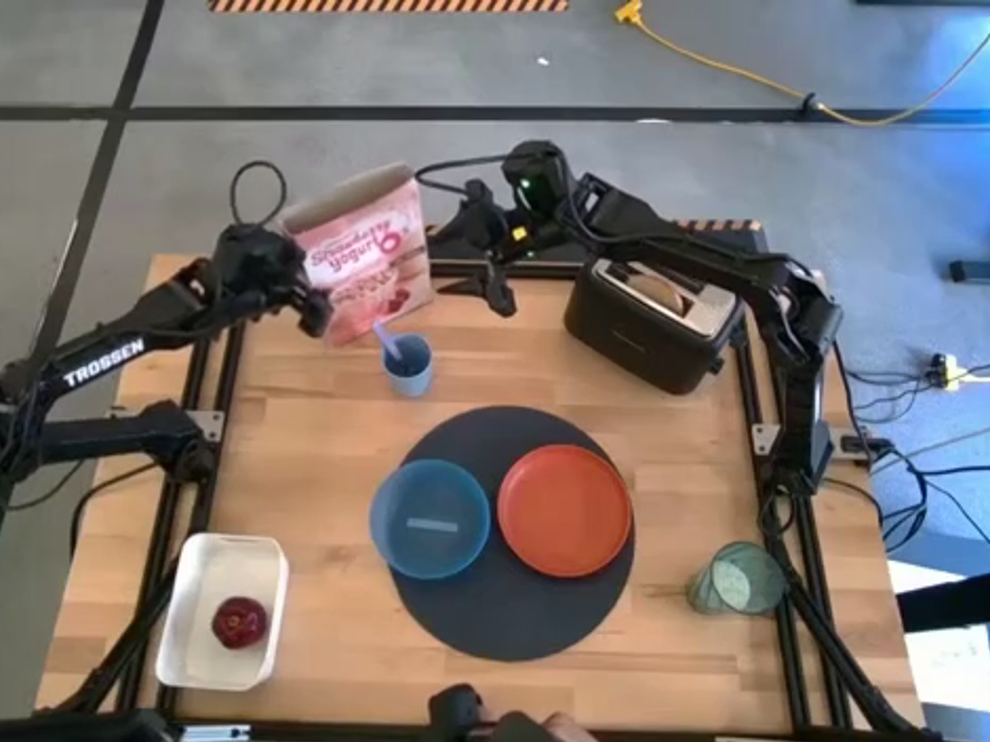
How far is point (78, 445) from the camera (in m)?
0.79
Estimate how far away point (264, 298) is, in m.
0.89
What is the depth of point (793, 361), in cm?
73.9
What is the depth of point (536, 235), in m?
0.82
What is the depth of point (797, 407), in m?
0.84
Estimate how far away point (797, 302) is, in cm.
75.4
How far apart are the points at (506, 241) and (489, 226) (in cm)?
2.6
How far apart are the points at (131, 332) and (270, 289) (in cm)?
19.0
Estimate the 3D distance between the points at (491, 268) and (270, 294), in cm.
29.7
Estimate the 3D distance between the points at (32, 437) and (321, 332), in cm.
36.6
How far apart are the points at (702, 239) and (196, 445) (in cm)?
72.0
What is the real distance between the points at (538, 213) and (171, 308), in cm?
44.8
